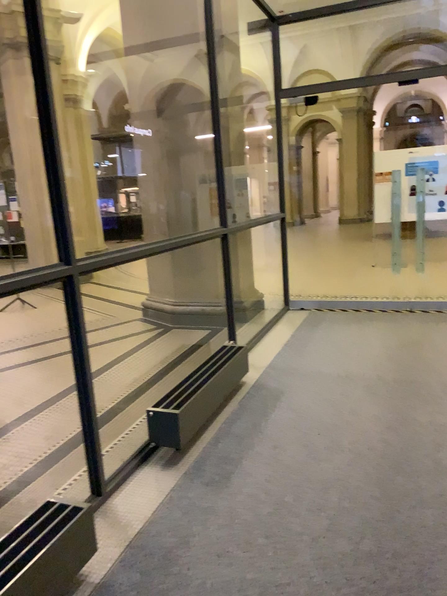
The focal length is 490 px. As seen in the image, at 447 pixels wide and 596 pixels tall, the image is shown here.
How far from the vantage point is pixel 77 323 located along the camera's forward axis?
86.3 inches

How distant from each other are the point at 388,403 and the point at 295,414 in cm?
61

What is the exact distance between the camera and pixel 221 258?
3980mm

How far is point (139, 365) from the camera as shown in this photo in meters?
4.23

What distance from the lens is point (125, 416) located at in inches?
129

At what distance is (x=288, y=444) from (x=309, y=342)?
181 cm

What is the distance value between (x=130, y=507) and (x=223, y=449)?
0.64 m

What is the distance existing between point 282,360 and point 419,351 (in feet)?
3.71

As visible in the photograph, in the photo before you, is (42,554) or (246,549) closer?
(42,554)

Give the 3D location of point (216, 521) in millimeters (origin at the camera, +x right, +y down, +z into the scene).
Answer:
(-26, 992, 2129)

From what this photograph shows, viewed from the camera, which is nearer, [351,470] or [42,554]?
[42,554]

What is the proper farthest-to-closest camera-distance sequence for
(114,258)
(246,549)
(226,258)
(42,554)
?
1. (226,258)
2. (114,258)
3. (246,549)
4. (42,554)

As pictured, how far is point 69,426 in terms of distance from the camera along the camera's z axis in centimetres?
318

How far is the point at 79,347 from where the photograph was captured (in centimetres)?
220

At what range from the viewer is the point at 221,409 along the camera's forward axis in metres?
3.23

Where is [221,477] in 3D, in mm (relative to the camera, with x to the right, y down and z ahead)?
(-6, 925, 2459)

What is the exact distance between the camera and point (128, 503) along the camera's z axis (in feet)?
7.59

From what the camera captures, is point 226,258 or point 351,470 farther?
point 226,258

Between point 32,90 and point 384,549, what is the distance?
2282 millimetres

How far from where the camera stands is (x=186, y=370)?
3.17 meters

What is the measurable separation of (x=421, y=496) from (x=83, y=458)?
5.29 ft

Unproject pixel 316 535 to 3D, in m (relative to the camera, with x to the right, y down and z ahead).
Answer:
(0.38, 0.99, 2.01)

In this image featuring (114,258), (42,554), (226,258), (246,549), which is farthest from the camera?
(226,258)
